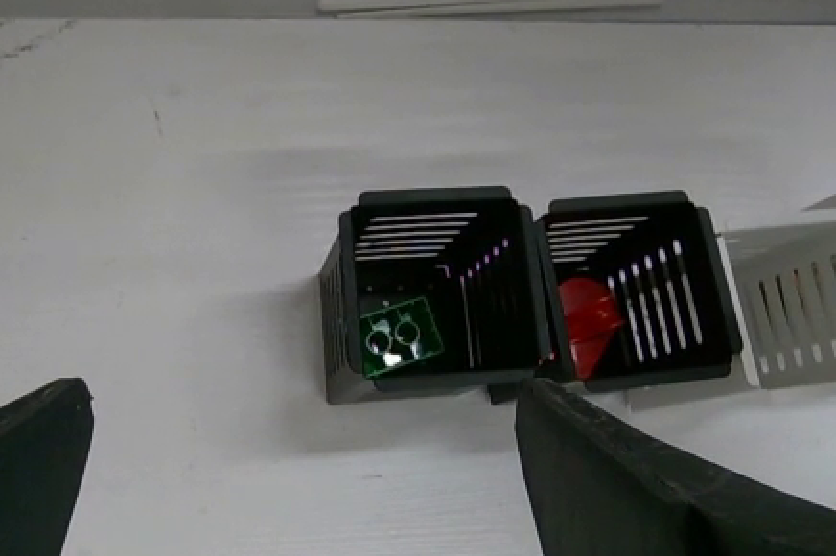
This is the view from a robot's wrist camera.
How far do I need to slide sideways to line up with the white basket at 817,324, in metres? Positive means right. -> 0.258
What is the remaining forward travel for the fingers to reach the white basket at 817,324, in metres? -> 0.152
